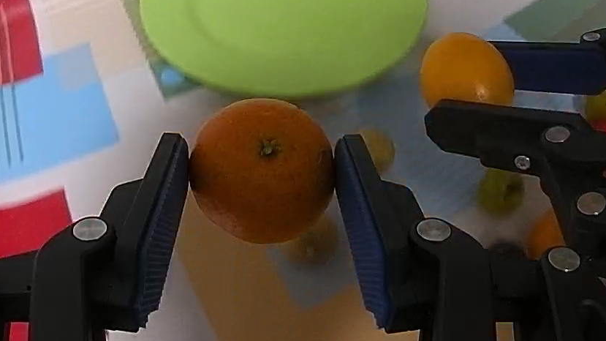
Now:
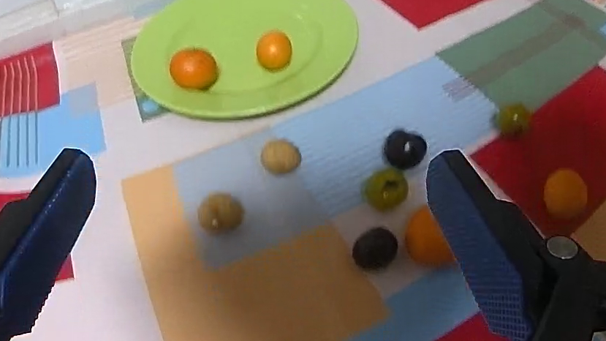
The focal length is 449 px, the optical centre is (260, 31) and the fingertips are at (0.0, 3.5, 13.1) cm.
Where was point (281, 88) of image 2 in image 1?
[349, 59]
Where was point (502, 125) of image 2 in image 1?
[589, 109]
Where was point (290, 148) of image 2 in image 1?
[383, 139]
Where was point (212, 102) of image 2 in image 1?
[260, 74]
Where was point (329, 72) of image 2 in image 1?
[403, 41]
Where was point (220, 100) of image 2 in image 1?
[271, 72]
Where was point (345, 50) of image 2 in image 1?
[417, 14]
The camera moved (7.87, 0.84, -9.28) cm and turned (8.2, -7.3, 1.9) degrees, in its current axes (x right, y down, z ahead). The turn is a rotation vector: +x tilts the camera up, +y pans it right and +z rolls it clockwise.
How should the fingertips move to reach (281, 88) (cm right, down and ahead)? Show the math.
In image 1: (349, 59)
Lens distortion: small
Corrected for the turn = (349, 59) rotated by (-8.2, 7.3, -1.9) degrees = (415, 123)
Shift in x = 415 - 281 = 134 px
Pixels from centre = 415 - 260 = 155 px
Depth = (focal length * move right - pixels from centre * move ahead) / shift = (449 * 7.87 - 155 * (-9.28)) / 134 = (3533.63 - (-1438.4)) / 134 = 4972.03 / 134 = 37.1 cm
Right of the camera = (x - centre x) * depth / focal length = (281 - 260) * 37.1 / 449 = 1.7 cm
Down from the camera = (y - centre y) * depth / focal length = (88 - 31) * 37.1 / 449 = 4.7 cm
From the fingertips = (right, down, depth) - fingertips = (1.7, 4.7, 37.1) - (0.0, 3.5, 13.1) = (1.7, 1.2, 24.0) cm
Between the fingers? no
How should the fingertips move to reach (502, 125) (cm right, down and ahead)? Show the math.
In image 1: (589, 109)
Lens distortion: too large to triangulate
Estimated depth ~ 29.3 cm
Right of the camera ~ 17.9 cm
Down from the camera ~ 7.0 cm
From the fingertips = (right, down, depth) - fingertips = (17.9, 7.0, 29.3) - (0.0, 3.5, 13.1) = (17.9, 3.5, 16.2) cm
Between the fingers? no
